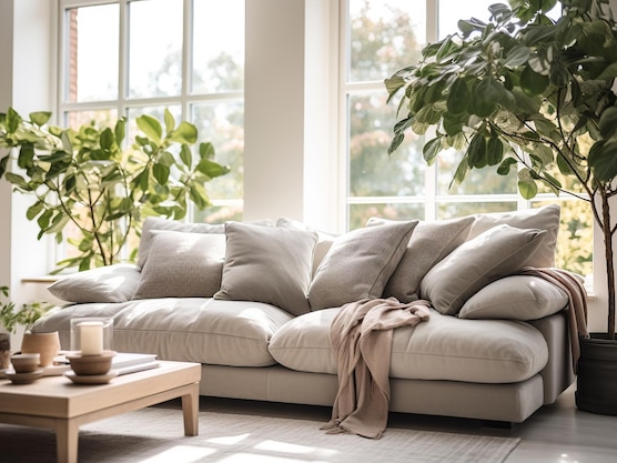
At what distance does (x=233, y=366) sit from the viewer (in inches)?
157

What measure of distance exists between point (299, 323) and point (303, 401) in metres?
0.35

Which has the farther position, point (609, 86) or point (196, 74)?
point (196, 74)

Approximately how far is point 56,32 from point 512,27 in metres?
4.09

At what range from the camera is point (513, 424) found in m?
3.55

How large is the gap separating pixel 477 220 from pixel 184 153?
2.07 meters

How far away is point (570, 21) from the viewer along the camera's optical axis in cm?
351

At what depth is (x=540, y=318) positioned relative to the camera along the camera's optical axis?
3.80m

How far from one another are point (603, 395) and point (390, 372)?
102cm

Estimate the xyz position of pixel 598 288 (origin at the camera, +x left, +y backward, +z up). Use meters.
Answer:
(-1.61, -4.79, -0.31)

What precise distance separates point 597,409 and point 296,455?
1553 mm

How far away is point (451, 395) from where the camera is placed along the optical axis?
352 centimetres

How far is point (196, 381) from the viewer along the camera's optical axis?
3.45 m

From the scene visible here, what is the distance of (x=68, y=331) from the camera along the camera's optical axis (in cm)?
435

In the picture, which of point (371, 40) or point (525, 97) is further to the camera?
point (371, 40)

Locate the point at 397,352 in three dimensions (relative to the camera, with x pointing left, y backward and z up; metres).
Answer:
(-0.37, -3.60, -0.50)

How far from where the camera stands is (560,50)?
11.9 ft

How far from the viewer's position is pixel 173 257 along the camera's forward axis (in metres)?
4.72

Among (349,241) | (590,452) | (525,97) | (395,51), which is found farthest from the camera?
(395,51)

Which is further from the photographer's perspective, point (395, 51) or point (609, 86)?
point (395, 51)

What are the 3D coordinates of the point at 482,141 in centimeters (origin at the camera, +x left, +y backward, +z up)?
(-78, -391, 41)

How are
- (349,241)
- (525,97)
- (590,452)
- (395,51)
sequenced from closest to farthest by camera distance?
(590,452)
(525,97)
(349,241)
(395,51)

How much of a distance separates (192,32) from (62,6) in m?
1.21
